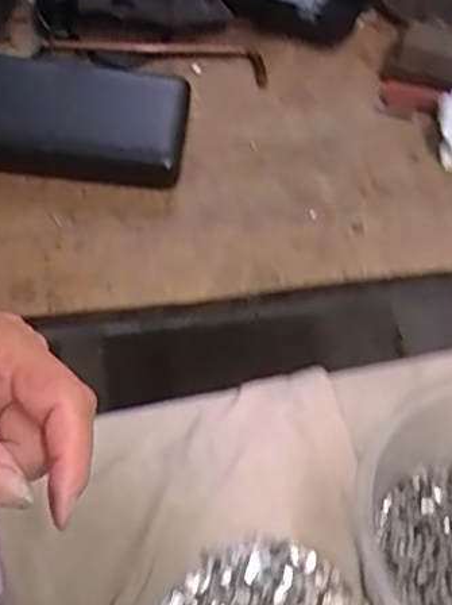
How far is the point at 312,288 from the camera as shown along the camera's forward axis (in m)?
0.426

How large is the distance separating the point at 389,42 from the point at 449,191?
0.130 metres

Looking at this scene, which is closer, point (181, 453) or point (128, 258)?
point (181, 453)

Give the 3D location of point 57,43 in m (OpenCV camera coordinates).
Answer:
(-0.108, -0.165, 0.498)

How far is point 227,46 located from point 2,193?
18.2 cm

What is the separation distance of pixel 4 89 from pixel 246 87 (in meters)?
0.153

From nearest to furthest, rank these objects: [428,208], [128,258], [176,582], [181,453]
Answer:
[176,582] → [181,453] → [128,258] → [428,208]

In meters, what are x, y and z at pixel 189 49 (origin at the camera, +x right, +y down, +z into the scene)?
(-0.024, -0.163, 0.504)

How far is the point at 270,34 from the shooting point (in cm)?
52.5

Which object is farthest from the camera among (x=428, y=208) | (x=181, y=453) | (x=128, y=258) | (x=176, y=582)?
(x=428, y=208)

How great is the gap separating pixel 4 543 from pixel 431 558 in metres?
0.202

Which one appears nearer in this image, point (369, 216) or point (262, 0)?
point (369, 216)

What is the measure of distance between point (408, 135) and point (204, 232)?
0.156 meters

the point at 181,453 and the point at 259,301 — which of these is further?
the point at 259,301

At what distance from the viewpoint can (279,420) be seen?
412mm

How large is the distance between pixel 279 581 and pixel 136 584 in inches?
2.64

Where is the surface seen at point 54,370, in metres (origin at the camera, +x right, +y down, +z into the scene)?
(-0.060, 0.024, 0.265)

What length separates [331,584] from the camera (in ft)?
1.160

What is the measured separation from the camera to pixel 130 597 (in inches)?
13.55

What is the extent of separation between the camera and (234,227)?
17.50 inches

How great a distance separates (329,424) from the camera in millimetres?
411

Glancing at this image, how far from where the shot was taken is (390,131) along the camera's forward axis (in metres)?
0.495

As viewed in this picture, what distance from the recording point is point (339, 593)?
352 millimetres
